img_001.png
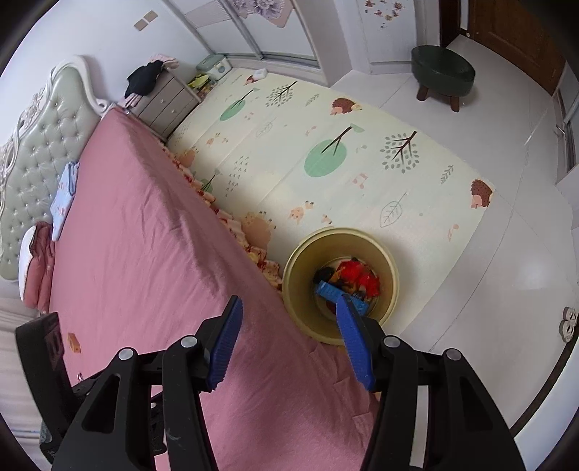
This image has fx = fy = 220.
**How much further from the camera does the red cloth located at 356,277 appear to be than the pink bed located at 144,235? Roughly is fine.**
Approx. 270 mm

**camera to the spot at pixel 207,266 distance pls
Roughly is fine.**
Approx. 389 mm

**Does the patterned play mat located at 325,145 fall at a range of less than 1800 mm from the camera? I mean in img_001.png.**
Yep

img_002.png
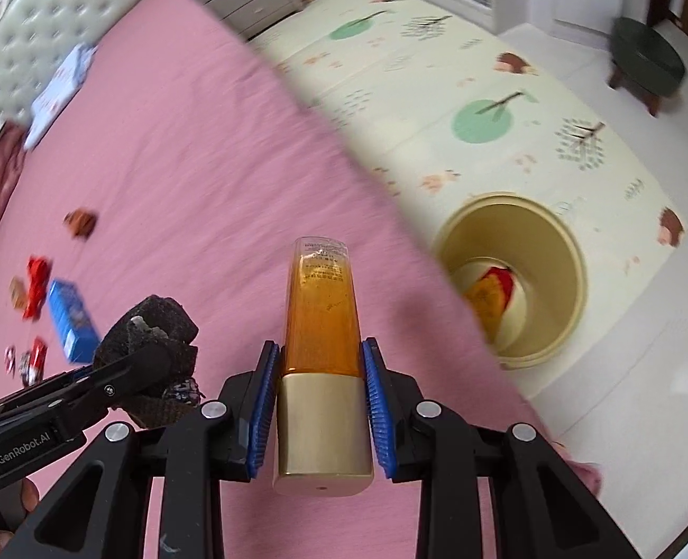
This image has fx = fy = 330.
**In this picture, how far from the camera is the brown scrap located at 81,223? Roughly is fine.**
Approx. 417 mm

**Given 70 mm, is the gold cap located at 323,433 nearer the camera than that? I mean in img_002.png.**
Nope

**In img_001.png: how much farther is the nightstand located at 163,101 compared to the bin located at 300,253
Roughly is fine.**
Approx. 595 mm

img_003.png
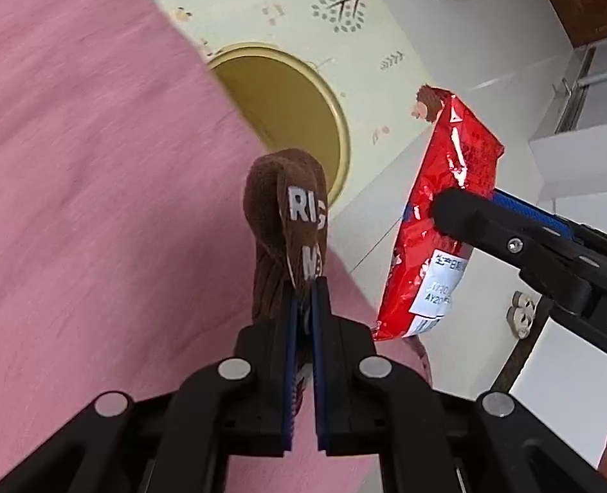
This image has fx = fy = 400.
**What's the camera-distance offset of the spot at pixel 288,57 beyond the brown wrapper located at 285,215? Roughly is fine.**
Approx. 455 mm

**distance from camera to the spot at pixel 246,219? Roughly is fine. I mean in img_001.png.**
Approx. 959 mm

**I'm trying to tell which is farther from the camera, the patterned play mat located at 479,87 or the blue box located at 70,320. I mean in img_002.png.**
The patterned play mat

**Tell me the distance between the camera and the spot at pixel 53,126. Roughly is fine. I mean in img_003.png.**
Approx. 207 mm

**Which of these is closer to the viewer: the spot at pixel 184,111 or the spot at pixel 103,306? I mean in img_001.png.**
The spot at pixel 103,306

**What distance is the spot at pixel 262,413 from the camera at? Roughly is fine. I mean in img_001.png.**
Approx. 253 mm

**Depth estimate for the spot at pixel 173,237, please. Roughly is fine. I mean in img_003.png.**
Approx. 247 mm

